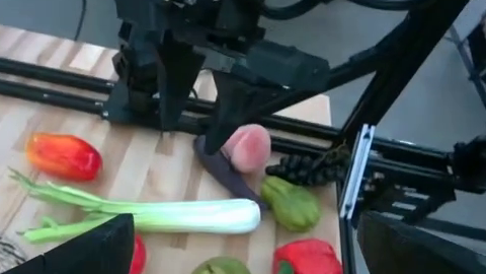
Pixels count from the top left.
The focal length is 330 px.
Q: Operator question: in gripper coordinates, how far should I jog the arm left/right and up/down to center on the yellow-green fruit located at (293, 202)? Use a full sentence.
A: It's 10 cm right and 15 cm down in the gripper's frame.
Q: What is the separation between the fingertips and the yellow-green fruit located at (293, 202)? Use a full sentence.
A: The straight-line distance between the gripper tips and the yellow-green fruit located at (293, 202) is 38 cm.
